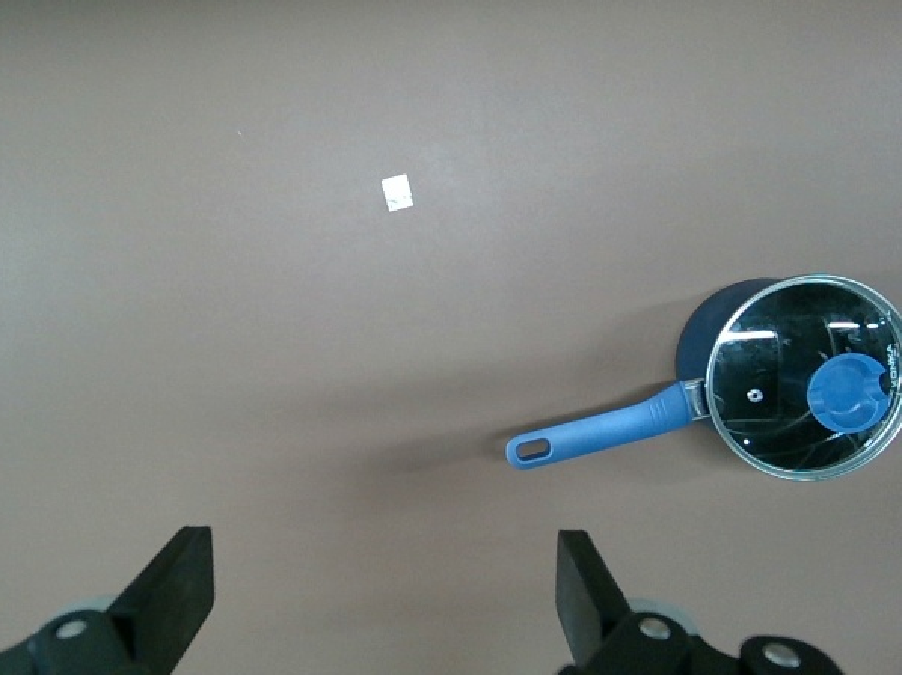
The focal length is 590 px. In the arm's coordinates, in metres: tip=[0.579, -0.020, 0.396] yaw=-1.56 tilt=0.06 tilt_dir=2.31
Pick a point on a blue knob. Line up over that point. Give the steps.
Blue knob: at (846, 397)
Spot straight below the gripper: (431, 331)
Gap right in the picture ≈ 0.315 m
Gap up in the picture ≈ -0.036 m
Picture right, in the arm's axes = (cos(yaw), sin(yaw)) = (cos(-1.56), sin(-1.56)) = (0.011, -1.000)
Picture up, in the arm's axes = (-sin(yaw), cos(yaw)) = (1.000, 0.011)
Move = gap right × picture right + gap up × picture up = 0.315 × (0.011, -1.000) + (-0.036) × (1.000, 0.011) = (-0.033, -0.315) m
New position = tip + move = (0.579, -0.020) + (-0.033, -0.315) = (0.546, -0.335) m
Distance to move = √((-0.033)² + (-0.315)²) = 0.317 m
Already lined up (within 0.02 m)? 0.317 ≥ 0.02, so no
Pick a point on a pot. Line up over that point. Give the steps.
Pot: at (786, 359)
Spot straight below the gripper: (431, 331)
Gap right in the picture ≈ 0.293 m
Gap up in the picture ≈ -0.015 m
Picture right, in the arm's axes = (cos(yaw), sin(yaw)) = (cos(-1.56), sin(-1.56)) = (0.011, -1.000)
Picture up, in the arm's axes = (-sin(yaw), cos(yaw)) = (1.000, 0.011)
Move = gap right × picture right + gap up × picture up = 0.293 × (0.011, -1.000) + (-0.015) × (1.000, 0.011) = (-0.012, -0.293) m
New position = tip + move = (0.579, -0.020) + (-0.012, -0.293) = (0.567, -0.313) m
Distance to move = √((-0.012)² + (-0.293)²) = 0.293 m
Already lined up (within 0.02 m)? 0.293 ≥ 0.02, so no
